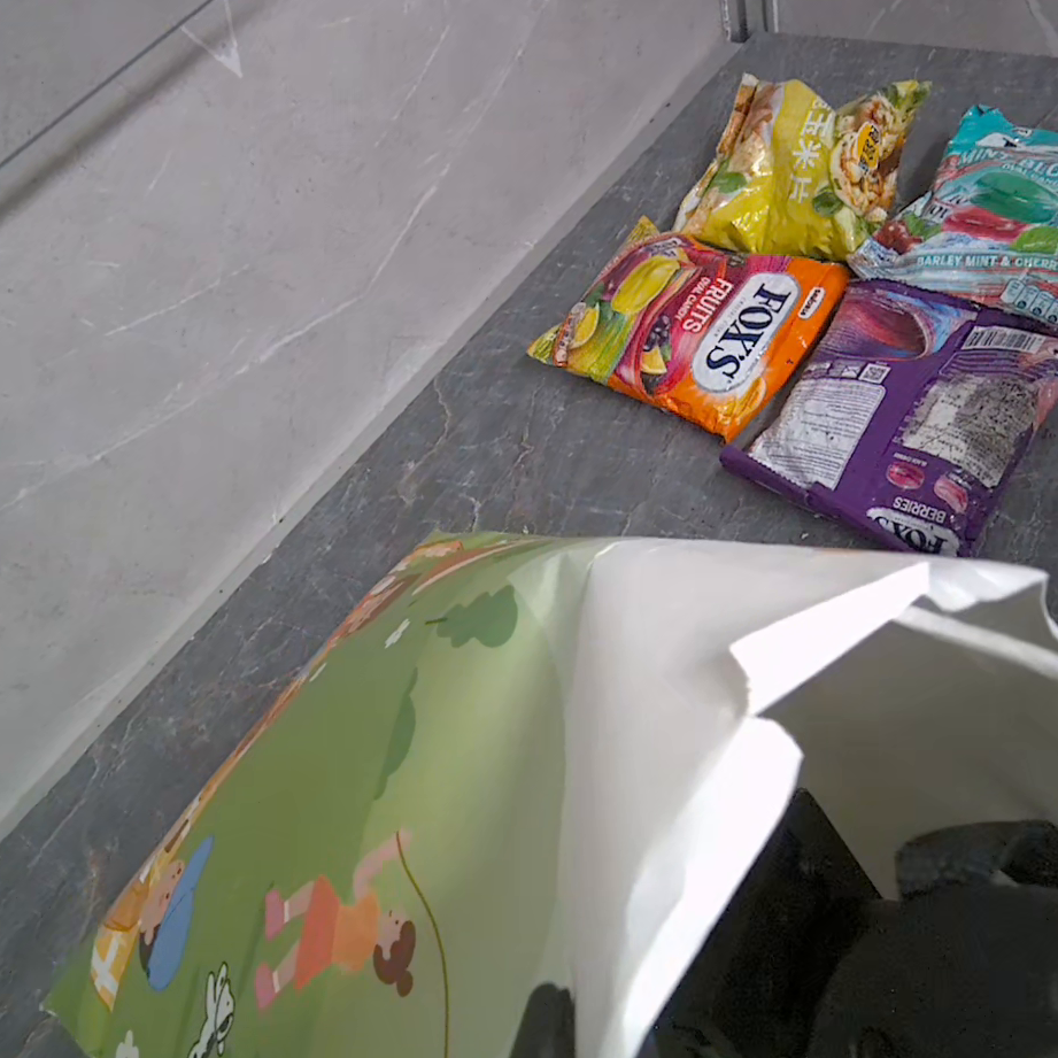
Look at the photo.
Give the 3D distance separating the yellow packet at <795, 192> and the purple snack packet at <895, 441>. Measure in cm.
19.6cm

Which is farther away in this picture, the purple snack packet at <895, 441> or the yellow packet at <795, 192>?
The yellow packet

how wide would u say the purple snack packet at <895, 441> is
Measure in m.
0.118m

